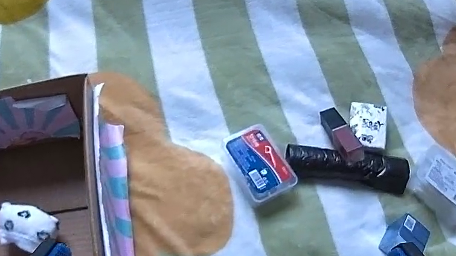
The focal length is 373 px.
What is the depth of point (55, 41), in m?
0.443
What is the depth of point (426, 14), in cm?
49.3
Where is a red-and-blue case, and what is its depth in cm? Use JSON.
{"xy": [260, 165], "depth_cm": 37.9}
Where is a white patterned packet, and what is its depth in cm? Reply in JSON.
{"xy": [368, 124], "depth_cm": 42.1}
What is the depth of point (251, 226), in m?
0.371
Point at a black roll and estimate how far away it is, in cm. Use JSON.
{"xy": [344, 168], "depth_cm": 39.4}
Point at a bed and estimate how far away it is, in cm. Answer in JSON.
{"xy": [206, 9], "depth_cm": 47.9}
